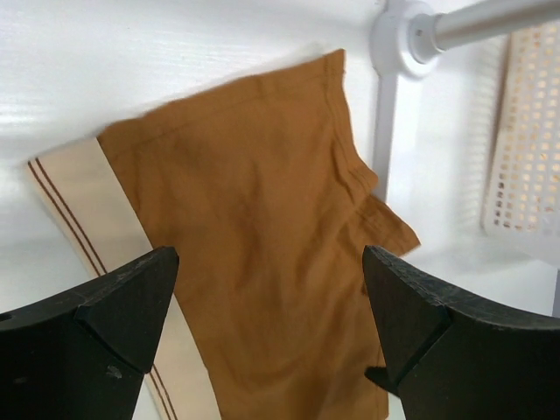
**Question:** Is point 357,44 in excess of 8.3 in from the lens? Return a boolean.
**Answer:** true

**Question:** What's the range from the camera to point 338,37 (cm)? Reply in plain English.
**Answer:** Along the camera's viewing axis, point 338,37 is 25.6 cm out.

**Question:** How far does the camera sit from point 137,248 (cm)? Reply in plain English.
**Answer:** From where the picture was taken, point 137,248 is about 20.0 cm away.

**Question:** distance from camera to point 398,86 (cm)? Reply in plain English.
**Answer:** Seen from the camera, point 398,86 lies at a depth of 27.1 cm.

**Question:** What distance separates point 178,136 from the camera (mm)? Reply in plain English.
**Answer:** The distance from the camera to point 178,136 is 201 mm.

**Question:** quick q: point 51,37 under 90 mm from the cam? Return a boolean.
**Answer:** false

